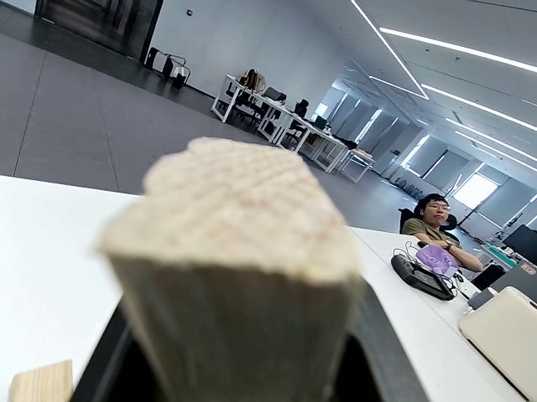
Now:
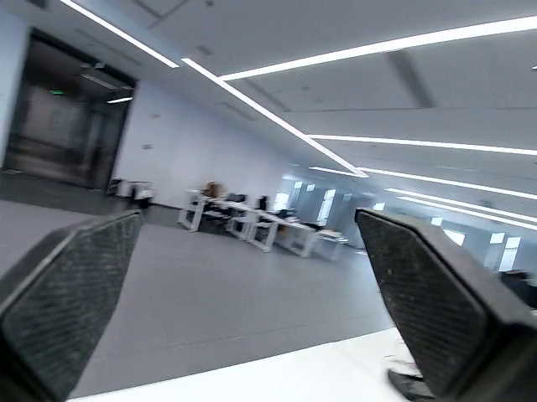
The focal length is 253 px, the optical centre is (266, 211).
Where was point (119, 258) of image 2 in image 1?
on the gripper
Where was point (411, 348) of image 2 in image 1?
on the gripper
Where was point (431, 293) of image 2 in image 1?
on the gripper
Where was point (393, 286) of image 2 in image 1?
on the gripper
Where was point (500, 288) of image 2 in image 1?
on the gripper
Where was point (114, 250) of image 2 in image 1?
on the gripper
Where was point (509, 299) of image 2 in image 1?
on the gripper
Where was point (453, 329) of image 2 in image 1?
on the gripper
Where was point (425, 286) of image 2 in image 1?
on the gripper
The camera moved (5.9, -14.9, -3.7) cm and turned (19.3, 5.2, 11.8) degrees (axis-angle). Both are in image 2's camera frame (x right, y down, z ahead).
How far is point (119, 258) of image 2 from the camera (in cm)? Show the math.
Same point in image 1: it moves with the camera, so can't triangulate
Depth ≈ 8.9 cm
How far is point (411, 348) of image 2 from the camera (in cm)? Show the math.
Same point in image 1: it moves with the camera, so can't triangulate
Depth ≈ 7.9 cm
